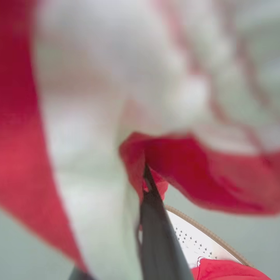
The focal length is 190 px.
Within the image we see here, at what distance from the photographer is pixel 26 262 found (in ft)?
1.579

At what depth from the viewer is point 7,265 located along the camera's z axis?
0.473 metres

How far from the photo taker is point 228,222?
53.1cm

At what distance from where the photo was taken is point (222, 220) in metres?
0.534
